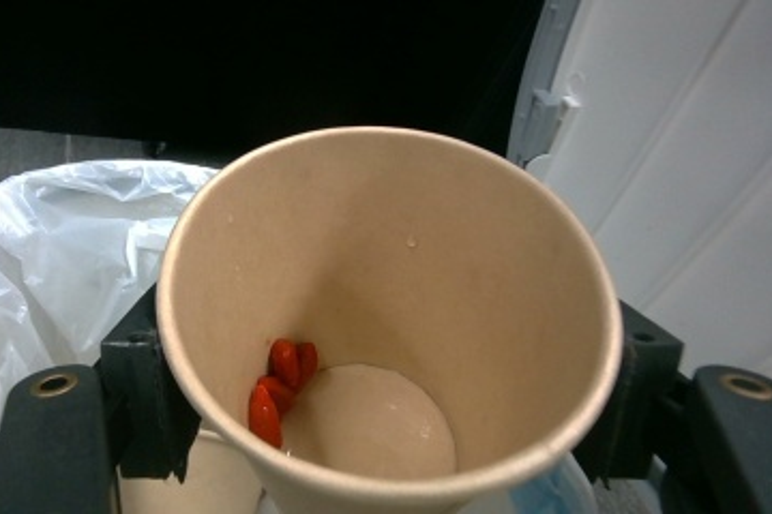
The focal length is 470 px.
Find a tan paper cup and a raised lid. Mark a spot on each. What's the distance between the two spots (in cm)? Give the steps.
Tan paper cup: at (389, 266), depth ≈ 12.7 cm
Raised lid: at (689, 161), depth ≈ 13.2 cm
Offset across the image ≈ 9.2 cm
Depth offset = 13.2 − 12.7 = 0.5 cm
Total distance = √(offset across the image² + depth offset²) = √(9.2² + 0.5²) = 9.2 cm
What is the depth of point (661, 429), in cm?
6.7
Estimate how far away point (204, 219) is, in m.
0.082
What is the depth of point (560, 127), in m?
0.180
